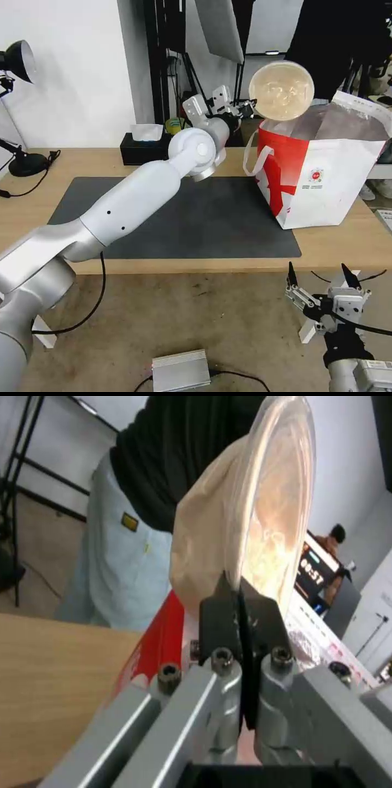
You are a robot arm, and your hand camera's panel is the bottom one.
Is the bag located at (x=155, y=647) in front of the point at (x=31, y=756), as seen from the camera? Yes.
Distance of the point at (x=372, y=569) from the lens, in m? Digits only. 4.786
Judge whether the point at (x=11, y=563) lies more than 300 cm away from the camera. No.
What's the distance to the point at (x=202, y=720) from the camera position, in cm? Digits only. 7.6
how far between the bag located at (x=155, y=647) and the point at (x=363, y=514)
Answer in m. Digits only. 5.773
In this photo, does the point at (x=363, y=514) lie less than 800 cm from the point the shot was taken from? Yes.
